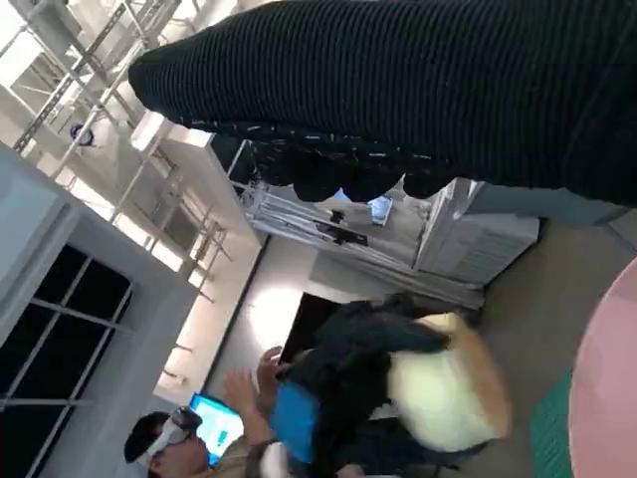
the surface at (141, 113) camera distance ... 285 cm.
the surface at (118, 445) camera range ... 301 cm.
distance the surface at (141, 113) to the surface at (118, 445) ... 248 cm.
